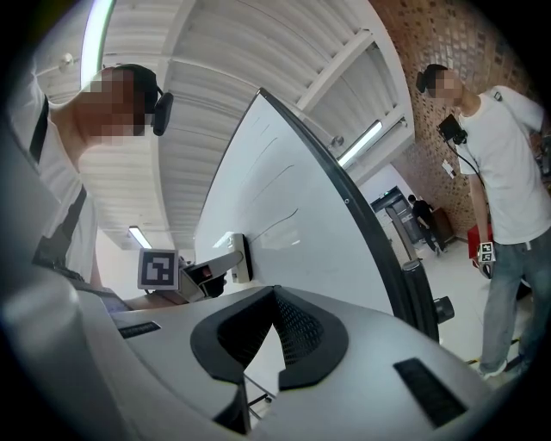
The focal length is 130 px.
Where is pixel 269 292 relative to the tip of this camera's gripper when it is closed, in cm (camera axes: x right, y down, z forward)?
(0.4, 0.7, -1.0)

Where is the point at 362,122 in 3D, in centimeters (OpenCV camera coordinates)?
(191.5, -207.7, 208.5)

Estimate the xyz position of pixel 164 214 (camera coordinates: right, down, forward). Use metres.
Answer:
(-2.538, -0.093, 2.488)

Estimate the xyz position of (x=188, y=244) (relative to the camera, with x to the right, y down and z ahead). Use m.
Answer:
(-2.870, 0.845, 3.826)

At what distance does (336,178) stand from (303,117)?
212.9 centimetres

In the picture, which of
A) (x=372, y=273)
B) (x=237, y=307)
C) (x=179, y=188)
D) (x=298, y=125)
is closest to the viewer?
(x=237, y=307)

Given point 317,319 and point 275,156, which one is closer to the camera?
point 317,319

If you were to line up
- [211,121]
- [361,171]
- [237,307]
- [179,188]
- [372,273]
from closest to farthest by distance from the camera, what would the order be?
[237,307] < [372,273] < [211,121] < [179,188] < [361,171]

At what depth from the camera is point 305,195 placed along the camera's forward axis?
0.688 feet

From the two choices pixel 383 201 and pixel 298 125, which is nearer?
pixel 298 125

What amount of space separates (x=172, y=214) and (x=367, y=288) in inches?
140.36

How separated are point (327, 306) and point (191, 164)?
2.526 metres

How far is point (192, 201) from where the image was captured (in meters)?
2.628

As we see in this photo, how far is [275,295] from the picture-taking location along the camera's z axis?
97 mm

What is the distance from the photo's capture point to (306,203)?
206mm

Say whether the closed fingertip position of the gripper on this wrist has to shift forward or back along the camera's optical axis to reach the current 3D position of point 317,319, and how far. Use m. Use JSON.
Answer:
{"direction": "back", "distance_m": 0.046}

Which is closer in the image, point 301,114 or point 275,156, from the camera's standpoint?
point 275,156

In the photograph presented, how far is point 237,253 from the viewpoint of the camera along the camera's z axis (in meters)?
0.269

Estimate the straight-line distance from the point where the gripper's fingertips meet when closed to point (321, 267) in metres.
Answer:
0.103

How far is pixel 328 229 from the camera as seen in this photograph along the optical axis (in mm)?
174

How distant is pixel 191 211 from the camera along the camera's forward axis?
9.375ft

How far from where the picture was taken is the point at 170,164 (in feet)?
5.618

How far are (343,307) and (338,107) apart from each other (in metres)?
2.855

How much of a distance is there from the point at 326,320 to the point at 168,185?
2.903 metres

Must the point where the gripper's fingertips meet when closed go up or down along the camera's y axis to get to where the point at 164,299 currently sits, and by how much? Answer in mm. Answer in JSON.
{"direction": "down", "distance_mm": 76}

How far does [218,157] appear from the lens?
198.8 centimetres

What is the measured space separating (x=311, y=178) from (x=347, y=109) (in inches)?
112.03
